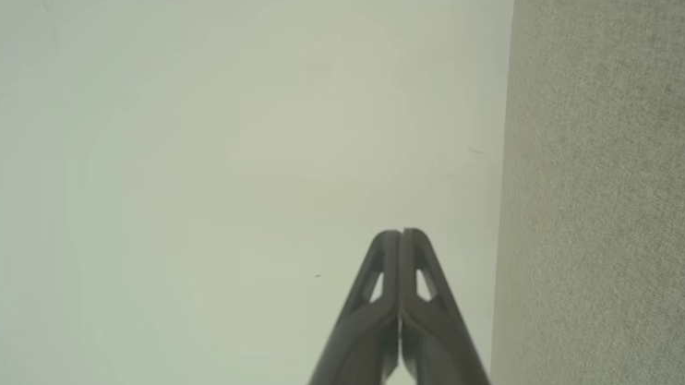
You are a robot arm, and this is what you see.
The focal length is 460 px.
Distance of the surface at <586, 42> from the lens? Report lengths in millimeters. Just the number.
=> 262
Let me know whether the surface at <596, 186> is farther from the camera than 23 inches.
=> Nope.
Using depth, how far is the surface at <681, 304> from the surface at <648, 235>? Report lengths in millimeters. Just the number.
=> 37
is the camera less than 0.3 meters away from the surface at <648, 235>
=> Yep.
